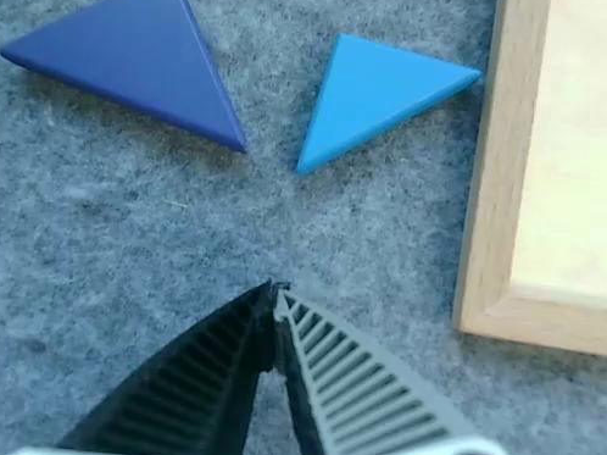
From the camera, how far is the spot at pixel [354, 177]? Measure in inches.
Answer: Around 5.3 in.
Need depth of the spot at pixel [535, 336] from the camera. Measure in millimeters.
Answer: Around 123 mm.
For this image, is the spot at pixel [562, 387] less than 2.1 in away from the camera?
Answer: Nope.
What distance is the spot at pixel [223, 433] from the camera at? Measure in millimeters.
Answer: Around 91 mm.
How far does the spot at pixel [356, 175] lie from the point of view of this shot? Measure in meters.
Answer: Around 0.134 m.
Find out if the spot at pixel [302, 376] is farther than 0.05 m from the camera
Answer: Yep.
